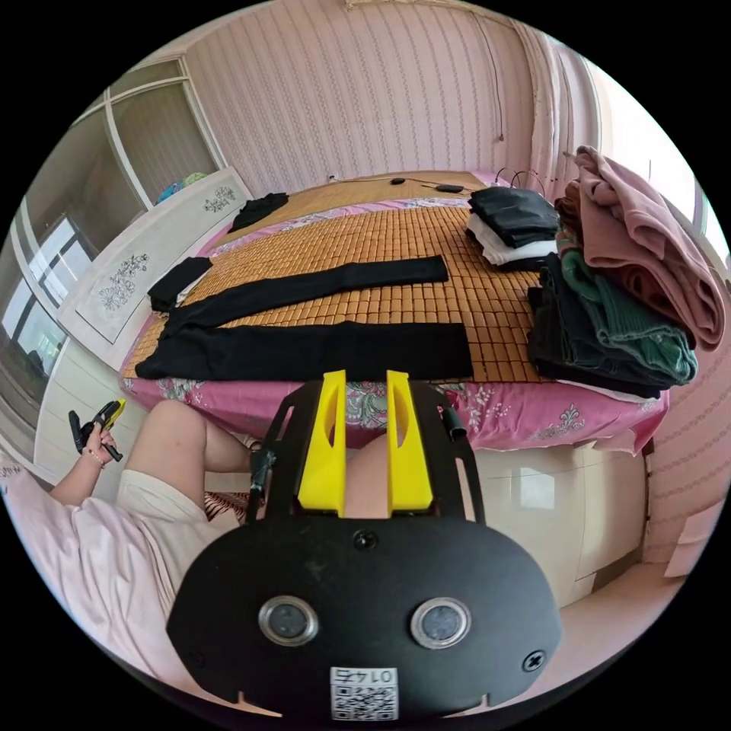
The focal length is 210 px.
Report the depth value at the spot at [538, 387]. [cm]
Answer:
30.3
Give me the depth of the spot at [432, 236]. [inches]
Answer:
24.0
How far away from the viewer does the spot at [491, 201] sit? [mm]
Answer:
424
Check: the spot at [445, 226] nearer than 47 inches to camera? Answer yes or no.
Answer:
yes
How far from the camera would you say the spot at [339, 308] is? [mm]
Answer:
493
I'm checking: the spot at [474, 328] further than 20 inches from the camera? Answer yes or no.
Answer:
no
